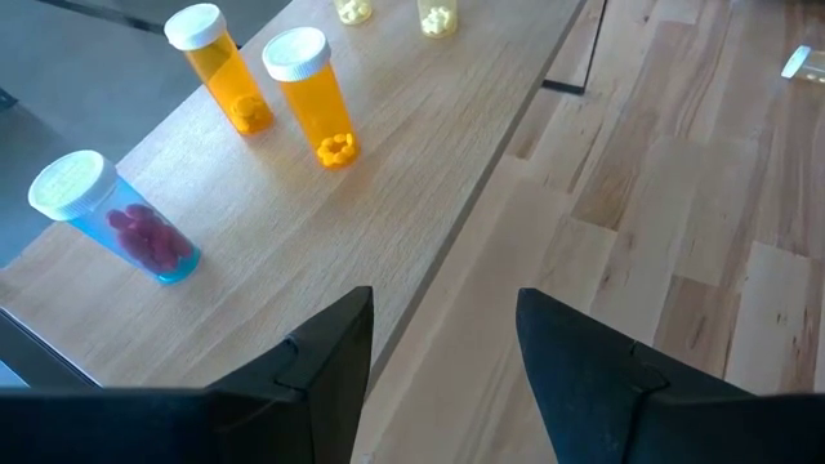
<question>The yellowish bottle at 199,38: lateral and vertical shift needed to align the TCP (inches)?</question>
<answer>left: 4.2 in, up: 3.0 in</answer>
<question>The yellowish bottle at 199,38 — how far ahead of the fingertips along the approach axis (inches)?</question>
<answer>4.2 in</answer>
